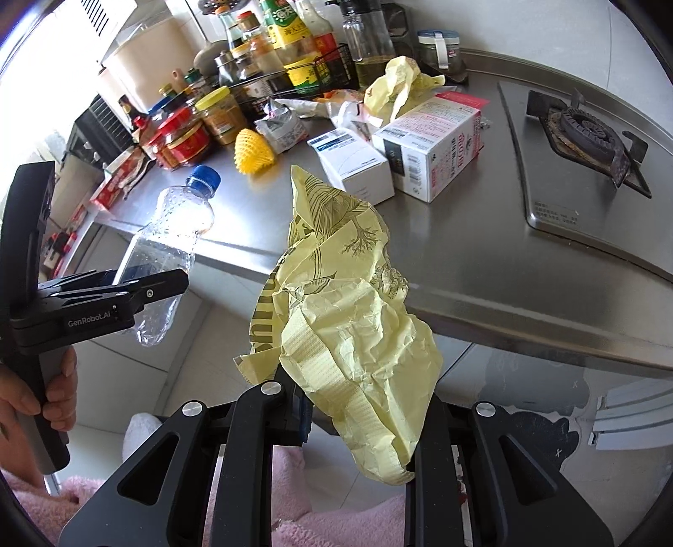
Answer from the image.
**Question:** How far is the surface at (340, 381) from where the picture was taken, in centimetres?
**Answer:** About 6.9 cm.

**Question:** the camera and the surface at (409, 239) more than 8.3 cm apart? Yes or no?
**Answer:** yes

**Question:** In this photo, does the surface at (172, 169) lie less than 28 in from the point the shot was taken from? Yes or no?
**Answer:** yes

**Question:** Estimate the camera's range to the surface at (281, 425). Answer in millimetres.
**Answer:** Approximately 66 mm.

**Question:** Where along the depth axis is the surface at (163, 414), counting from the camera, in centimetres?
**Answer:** 103.6 cm from the camera.

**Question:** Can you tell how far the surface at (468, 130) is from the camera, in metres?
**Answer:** Its depth is about 0.193 m.

